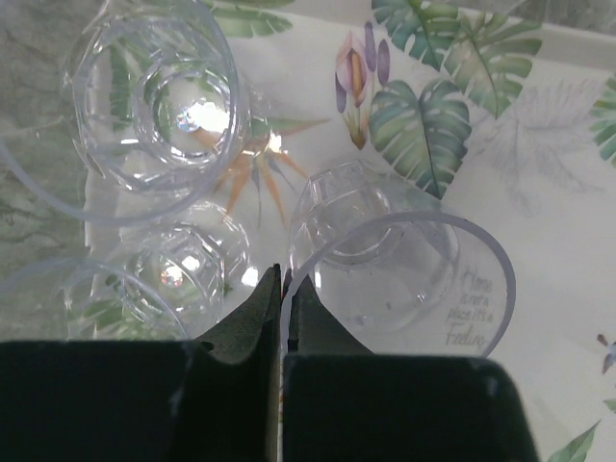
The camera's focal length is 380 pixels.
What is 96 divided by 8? 96 divided by 8 is 12.
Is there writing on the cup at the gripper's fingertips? Yes, that cup has writing on it.
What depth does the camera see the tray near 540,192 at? 219 mm.
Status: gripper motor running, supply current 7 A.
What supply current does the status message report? The status message reports a supply current of 7 A.
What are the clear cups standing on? They are standing on a white tray with a plant pattern.
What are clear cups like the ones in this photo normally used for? They are normally used for holding drinks.
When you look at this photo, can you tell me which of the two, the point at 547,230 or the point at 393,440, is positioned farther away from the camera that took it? The point at 547,230.
